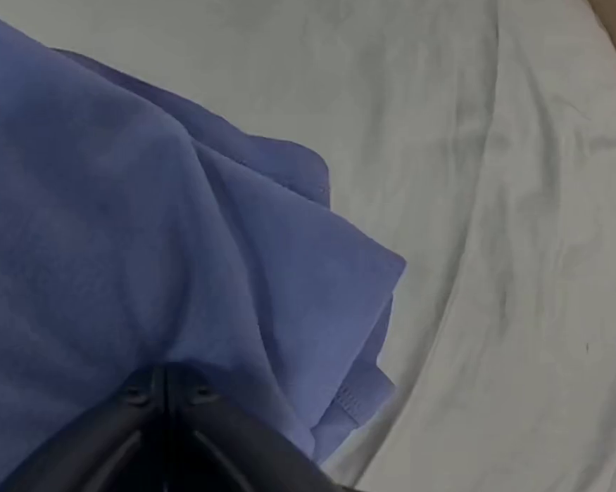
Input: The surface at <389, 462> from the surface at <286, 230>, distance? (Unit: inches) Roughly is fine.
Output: 4 in
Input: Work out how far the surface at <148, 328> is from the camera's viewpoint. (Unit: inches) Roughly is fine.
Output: 4 in
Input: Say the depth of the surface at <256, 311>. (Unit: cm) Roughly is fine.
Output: 13 cm
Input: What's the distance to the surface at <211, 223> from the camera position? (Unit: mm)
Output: 123 mm
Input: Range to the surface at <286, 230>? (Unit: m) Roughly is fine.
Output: 0.14 m
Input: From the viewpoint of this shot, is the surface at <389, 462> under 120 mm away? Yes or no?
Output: no
